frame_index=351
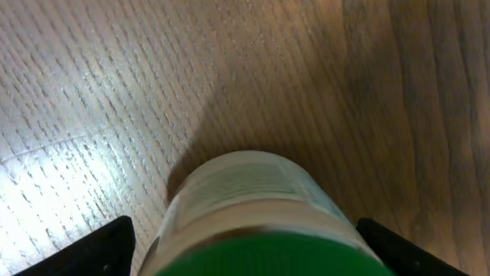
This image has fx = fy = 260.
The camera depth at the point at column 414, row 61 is 10.4 cm.
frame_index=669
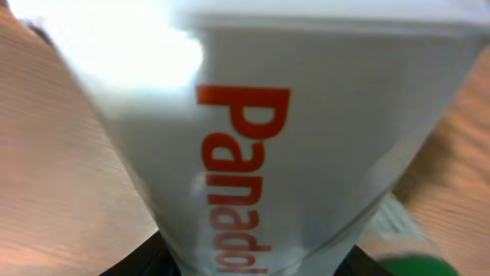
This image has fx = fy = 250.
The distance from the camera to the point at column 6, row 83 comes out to 14.2 cm.
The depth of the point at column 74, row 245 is 20.6 cm.
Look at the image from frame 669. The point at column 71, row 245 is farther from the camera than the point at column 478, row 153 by 3.8 cm.
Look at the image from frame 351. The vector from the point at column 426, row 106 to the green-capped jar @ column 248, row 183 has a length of 8.4 cm.
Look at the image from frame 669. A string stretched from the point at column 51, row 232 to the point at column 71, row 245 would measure 1.9 cm.
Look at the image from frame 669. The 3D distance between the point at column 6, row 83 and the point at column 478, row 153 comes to 30.1 cm.
